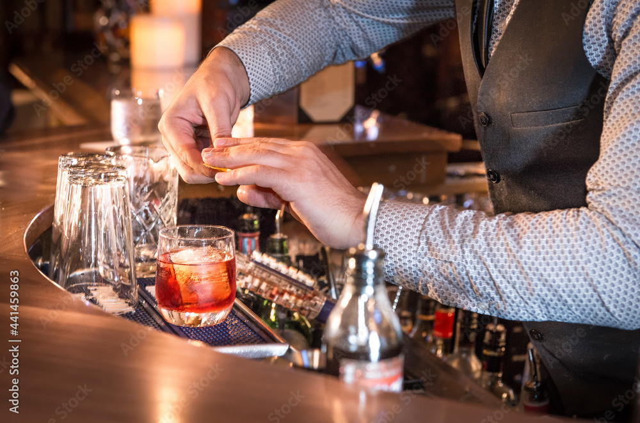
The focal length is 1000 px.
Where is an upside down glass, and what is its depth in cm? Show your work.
Pixel: (99, 238)
Opposite edges: (94, 164), (104, 308)
Size in pixels = √((104 − 94)² + (308 − 164)²) = 144 px
Physical size ≈ 15.1 cm
Depth = focal length × physical size ÷ size in pixels = 1000 × 15.1 ÷ 144 = 104.9 cm
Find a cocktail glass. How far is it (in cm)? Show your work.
Pixel: (195, 274)
Opposite edges: (192, 325), (199, 225)
Size in pixels = √((199 − 192)² + (325 − 225)²) = 100 px
Physical size ≈ 10.1 cm
Depth = focal length × physical size ÷ size in pixels = 1000 × 10.1 ÷ 100 = 101.0 cm
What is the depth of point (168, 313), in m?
1.016
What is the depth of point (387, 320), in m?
0.833
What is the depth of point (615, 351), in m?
1.233
